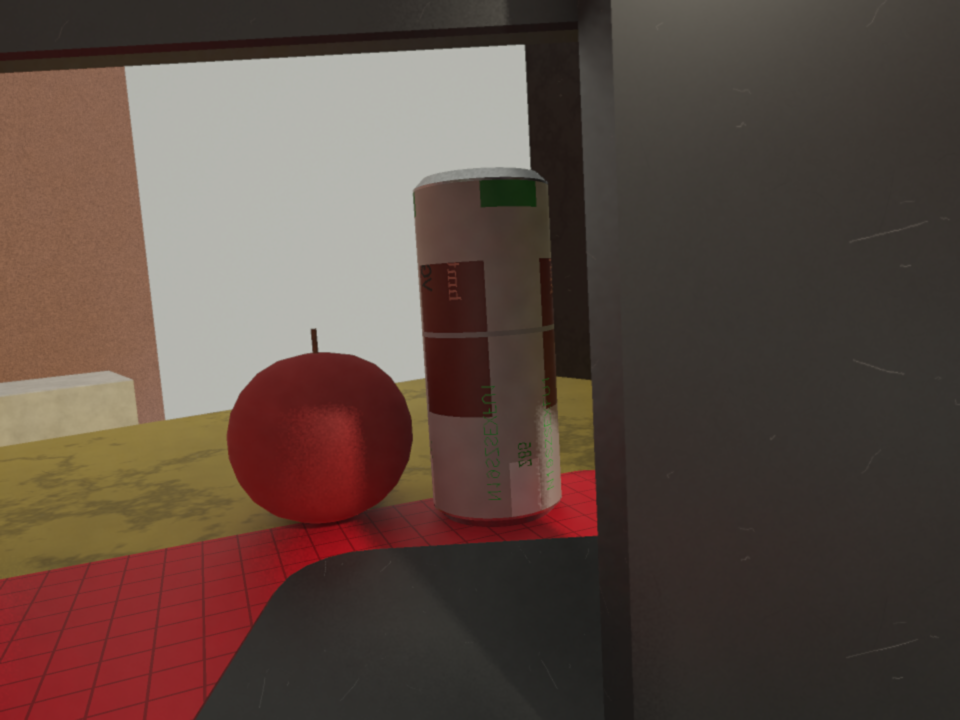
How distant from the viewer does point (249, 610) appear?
7.77 inches

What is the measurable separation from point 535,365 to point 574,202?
1.654 feet

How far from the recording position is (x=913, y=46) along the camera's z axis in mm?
88

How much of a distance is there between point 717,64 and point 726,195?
0.017 metres

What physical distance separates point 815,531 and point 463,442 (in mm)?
162

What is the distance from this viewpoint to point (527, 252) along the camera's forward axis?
0.242 meters

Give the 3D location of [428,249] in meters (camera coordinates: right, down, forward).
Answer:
(-0.019, -0.041, 0.246)

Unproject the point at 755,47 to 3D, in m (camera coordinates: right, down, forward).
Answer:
(0.037, -0.041, 0.087)

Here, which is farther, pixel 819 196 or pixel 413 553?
pixel 413 553

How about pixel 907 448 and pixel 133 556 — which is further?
pixel 133 556

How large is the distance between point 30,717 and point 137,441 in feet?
1.056

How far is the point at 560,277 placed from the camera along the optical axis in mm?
743

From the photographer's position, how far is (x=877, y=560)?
9.6cm

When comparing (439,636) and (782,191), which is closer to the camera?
(782,191)

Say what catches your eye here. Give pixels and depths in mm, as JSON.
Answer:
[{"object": "can", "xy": [488, 344], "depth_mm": 240}]

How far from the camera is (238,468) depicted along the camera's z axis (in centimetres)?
24.9

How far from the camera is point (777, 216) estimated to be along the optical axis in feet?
0.296

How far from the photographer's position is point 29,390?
7.142 feet
